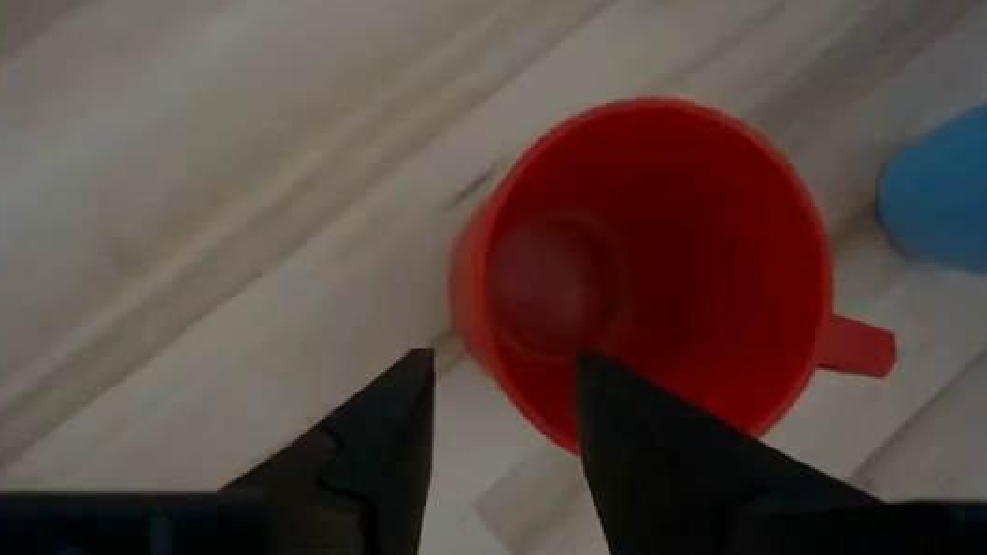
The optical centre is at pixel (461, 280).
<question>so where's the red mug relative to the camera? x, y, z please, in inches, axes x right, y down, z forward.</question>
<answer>(2.5, -0.3, 8.3)</answer>
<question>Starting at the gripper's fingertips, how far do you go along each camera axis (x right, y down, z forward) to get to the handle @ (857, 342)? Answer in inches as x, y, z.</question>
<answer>(3.5, -0.1, 1.7)</answer>
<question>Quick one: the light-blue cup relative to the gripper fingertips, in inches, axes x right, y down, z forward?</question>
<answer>(6.1, -1.9, 3.4)</answer>
